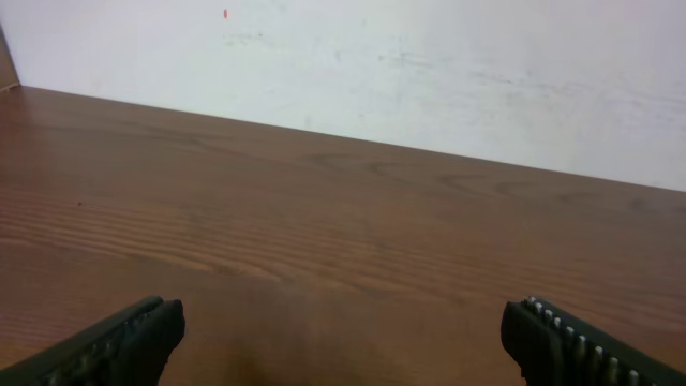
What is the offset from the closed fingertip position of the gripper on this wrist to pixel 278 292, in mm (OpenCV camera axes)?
(-59, 53, 212)

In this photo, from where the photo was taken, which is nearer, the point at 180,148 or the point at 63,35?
the point at 180,148

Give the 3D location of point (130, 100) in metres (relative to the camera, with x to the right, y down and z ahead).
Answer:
(-0.373, -0.162, 0.598)

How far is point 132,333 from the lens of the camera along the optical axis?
7.3 cm

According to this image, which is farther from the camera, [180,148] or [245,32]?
[245,32]

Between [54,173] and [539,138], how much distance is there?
0.72 metres

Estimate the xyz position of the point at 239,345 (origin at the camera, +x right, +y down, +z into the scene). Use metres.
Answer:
(-0.079, 0.114, 0.259)

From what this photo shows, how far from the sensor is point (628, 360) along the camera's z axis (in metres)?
0.06

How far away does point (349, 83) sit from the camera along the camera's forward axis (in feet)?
1.87

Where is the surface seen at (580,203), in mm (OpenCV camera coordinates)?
(373, 15, 548)

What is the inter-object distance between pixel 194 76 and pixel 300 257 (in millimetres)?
399

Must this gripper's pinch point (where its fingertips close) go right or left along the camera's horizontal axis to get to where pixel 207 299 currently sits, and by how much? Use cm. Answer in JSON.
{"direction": "left", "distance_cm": 11.4}

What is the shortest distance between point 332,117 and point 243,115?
155 mm

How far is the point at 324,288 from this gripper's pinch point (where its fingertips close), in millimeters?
231

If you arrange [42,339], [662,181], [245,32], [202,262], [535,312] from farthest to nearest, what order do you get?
[662,181]
[245,32]
[202,262]
[42,339]
[535,312]

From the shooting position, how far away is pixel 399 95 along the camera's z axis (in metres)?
0.58

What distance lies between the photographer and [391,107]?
588 millimetres

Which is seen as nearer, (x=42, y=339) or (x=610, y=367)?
(x=610, y=367)

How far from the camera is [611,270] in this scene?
16.19 inches

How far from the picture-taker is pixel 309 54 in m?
0.55

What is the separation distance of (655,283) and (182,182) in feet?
1.88

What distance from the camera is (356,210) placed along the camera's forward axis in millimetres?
433

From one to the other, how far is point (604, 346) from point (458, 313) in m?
0.27

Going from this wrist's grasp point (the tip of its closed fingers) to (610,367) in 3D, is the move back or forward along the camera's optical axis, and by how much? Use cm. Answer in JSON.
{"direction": "back", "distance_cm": 3.4}

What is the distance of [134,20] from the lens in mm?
533

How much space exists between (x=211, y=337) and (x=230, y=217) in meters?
0.15

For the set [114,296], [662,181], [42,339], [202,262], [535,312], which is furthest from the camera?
[662,181]
